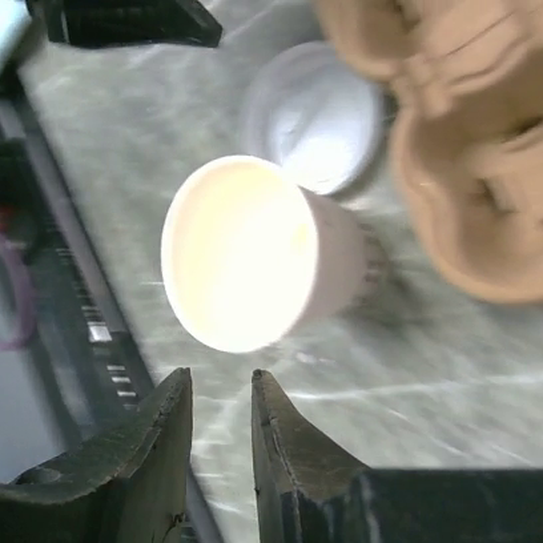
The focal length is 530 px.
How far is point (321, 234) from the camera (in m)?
0.219
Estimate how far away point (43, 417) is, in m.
0.527
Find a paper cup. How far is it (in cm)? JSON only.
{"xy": [265, 258], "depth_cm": 30.6}
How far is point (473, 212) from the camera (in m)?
0.234
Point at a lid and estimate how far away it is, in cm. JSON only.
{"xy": [313, 119], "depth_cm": 33.3}
